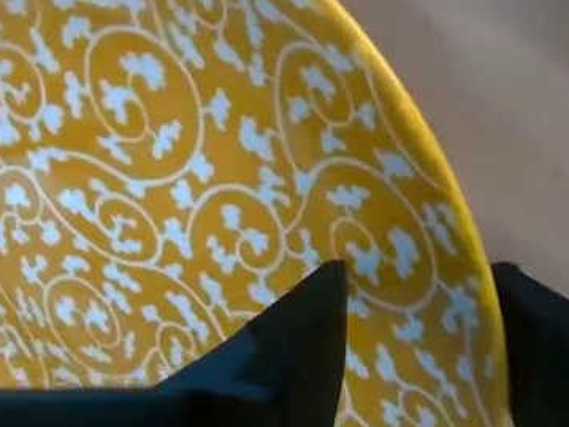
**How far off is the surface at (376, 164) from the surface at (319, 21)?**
1.1 inches

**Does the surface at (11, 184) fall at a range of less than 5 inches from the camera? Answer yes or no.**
no

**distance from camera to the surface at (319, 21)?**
3.6 inches

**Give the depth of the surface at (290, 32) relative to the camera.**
3.8 inches

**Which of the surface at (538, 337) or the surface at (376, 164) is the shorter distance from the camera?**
the surface at (538, 337)

